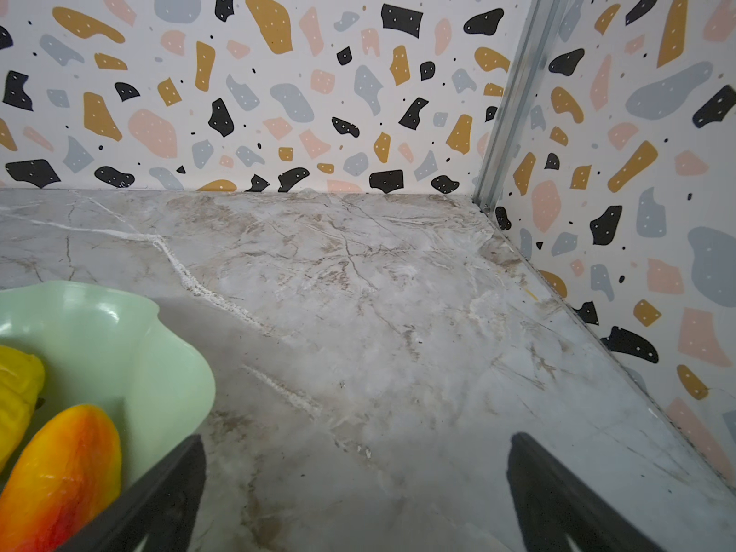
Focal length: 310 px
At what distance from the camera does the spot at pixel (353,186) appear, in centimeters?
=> 49.6 cm or so.
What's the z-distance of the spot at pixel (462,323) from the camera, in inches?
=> That's 11.0 in.
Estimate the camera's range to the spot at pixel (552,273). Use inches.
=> Roughly 16.2 in.
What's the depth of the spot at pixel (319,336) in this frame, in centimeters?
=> I'd estimate 25.2 cm.
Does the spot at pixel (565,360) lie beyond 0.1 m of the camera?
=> yes
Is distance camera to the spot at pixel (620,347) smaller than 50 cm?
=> yes
